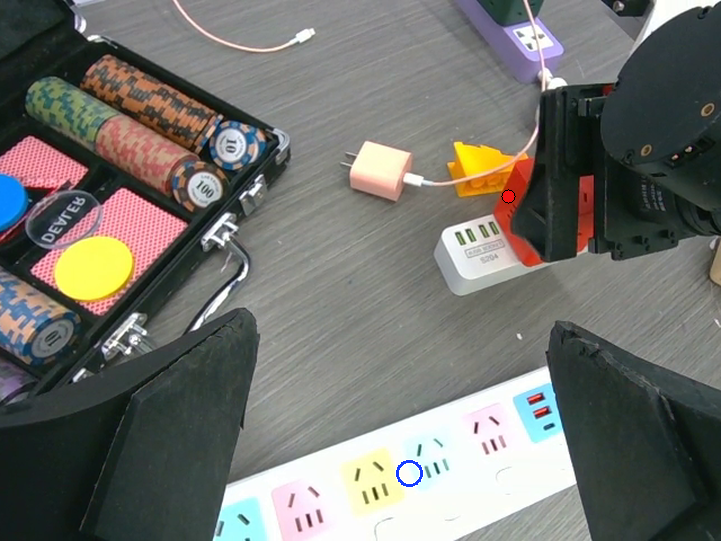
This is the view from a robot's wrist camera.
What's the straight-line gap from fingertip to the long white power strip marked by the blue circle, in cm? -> 19.2 cm
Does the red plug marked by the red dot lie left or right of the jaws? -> right
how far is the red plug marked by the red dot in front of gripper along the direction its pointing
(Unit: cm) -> 20.0 cm
